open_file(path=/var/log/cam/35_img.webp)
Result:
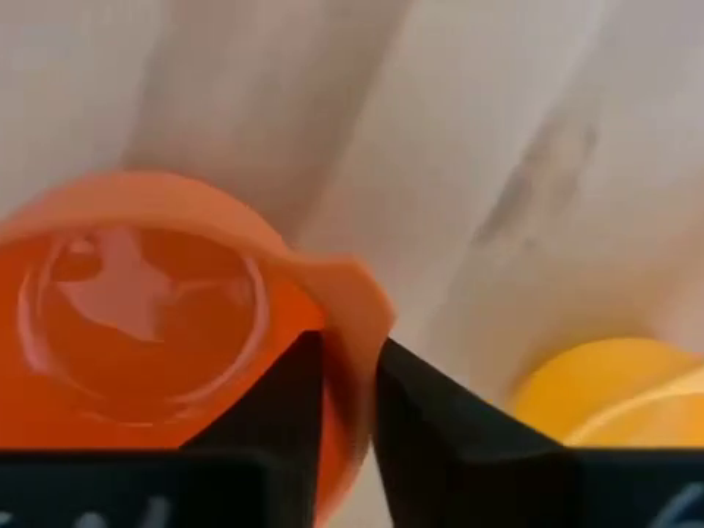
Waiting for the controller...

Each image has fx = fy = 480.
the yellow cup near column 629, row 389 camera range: 11.9cm
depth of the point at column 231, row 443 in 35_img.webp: 5.7cm
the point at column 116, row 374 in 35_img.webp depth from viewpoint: 12.0cm
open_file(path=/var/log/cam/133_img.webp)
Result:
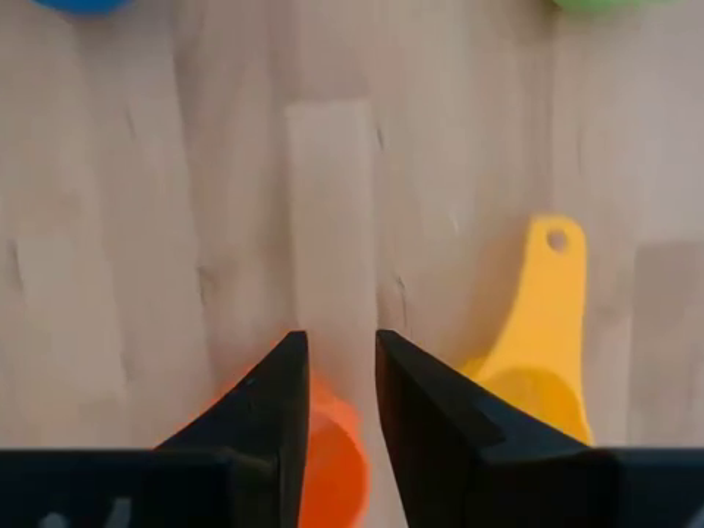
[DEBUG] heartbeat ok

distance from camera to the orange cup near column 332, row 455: 24.2cm
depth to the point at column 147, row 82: 22.2cm
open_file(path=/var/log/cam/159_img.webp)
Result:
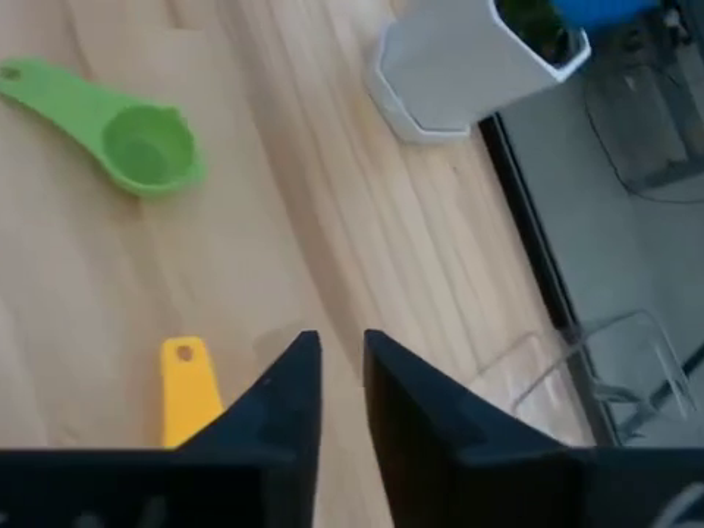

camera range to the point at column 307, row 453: 6.4cm
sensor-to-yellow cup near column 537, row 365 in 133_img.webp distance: 23.7cm
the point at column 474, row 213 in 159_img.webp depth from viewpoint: 51.5cm
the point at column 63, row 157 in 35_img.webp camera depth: 11.0cm
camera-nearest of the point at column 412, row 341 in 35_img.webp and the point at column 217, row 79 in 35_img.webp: the point at column 217, row 79 in 35_img.webp
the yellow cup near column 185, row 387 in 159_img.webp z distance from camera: 27.7cm
